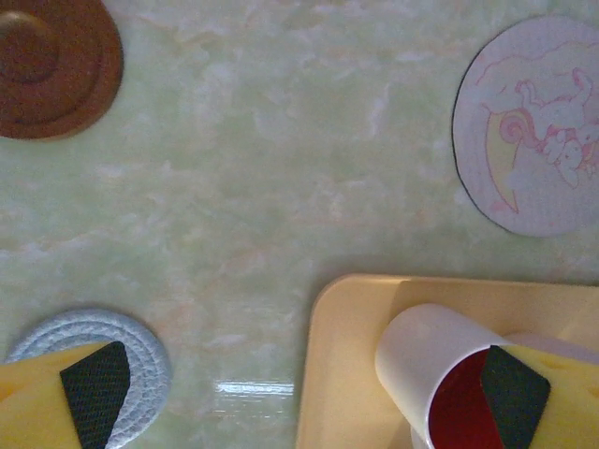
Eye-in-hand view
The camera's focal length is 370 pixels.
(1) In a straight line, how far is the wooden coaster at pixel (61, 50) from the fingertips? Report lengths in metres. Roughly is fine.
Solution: ~0.24 m
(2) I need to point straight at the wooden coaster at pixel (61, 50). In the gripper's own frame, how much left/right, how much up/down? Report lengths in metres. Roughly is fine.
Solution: 0.15 m left, 0.06 m up
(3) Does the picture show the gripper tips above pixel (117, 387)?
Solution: yes
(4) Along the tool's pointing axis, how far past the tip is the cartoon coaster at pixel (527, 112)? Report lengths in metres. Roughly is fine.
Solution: ~0.24 m
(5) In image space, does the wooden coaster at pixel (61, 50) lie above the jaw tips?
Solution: yes
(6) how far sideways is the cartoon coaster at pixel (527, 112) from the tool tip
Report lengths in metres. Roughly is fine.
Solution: 0.18 m right
